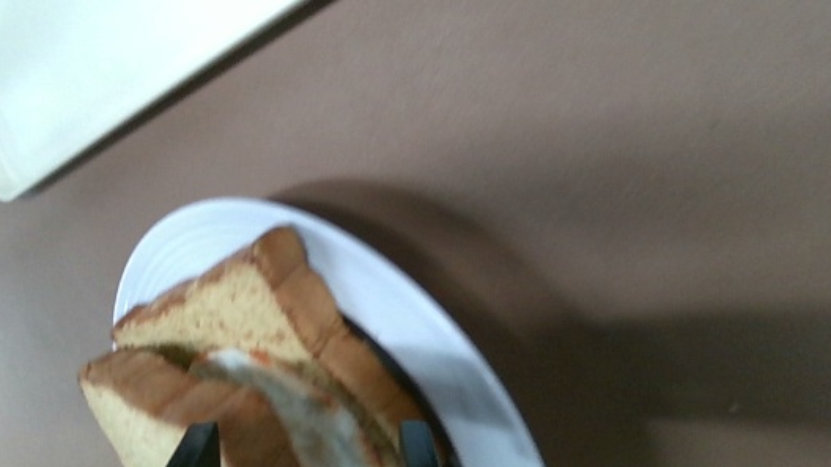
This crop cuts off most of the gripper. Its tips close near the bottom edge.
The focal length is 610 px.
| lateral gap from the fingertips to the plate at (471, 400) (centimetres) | 4.6 to the right |
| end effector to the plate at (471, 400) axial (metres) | 0.012 |
